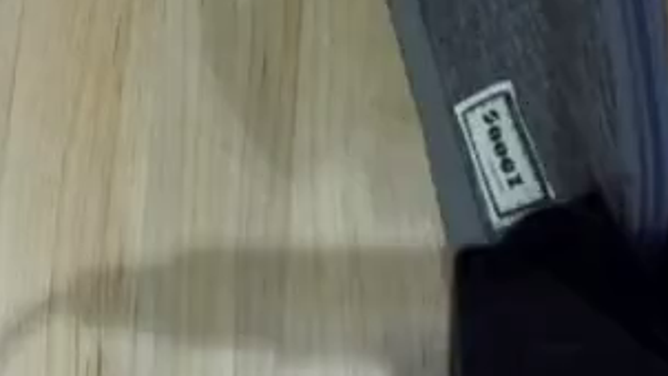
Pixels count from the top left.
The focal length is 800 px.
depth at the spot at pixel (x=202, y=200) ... 26.2 cm
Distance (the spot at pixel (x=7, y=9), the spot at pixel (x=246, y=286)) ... 12.2 cm
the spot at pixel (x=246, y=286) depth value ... 25.7 cm
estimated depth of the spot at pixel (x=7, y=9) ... 27.8 cm
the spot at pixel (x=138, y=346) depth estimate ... 25.6 cm
